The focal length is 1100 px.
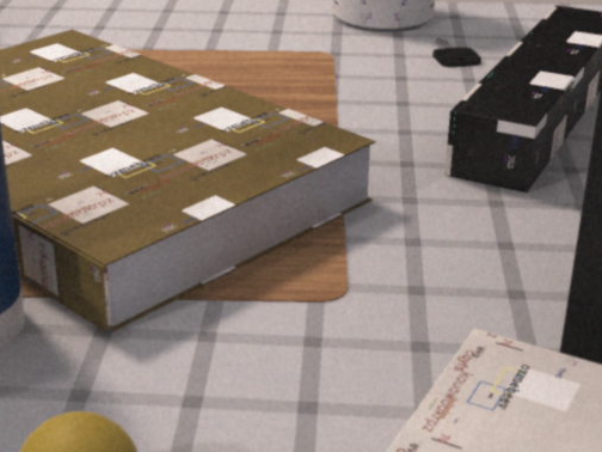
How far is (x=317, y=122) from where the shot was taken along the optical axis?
0.56 meters

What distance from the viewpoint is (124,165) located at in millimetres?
513

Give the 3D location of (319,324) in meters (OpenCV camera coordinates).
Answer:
(0.008, 0.041, 0.458)

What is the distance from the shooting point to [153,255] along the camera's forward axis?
45.5 cm

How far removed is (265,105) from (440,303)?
163mm

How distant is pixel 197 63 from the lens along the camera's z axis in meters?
0.73

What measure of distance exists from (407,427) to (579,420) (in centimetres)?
5.8

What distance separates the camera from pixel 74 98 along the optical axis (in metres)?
0.59

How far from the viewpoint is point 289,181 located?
50.2 centimetres

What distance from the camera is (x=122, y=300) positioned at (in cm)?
45.0

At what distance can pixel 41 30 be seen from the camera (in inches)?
31.14

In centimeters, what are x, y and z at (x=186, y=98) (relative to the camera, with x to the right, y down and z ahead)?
(-6.1, -6.8, 58.8)
